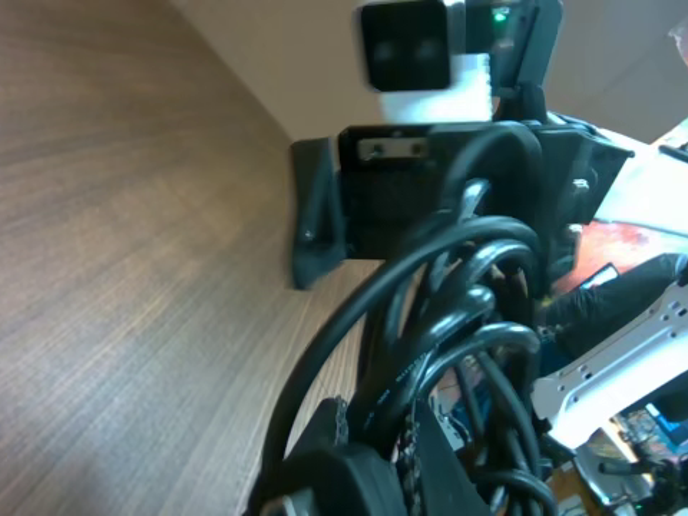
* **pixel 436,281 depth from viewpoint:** 10.9 centimeters
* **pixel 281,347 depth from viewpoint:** 47.9 centimeters
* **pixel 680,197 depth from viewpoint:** 31.1 centimeters
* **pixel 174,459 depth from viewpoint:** 31.1 centimeters
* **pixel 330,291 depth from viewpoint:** 64.7 centimeters
